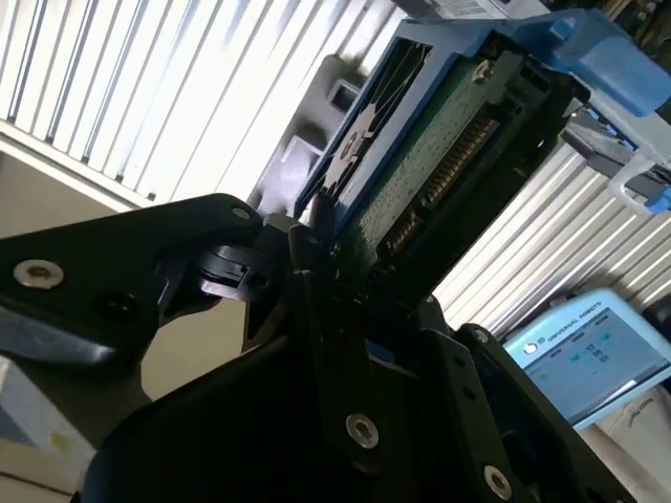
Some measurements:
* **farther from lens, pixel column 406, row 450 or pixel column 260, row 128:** pixel column 260, row 128
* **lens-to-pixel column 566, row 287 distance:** 54 cm
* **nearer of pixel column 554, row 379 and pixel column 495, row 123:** pixel column 495, row 123
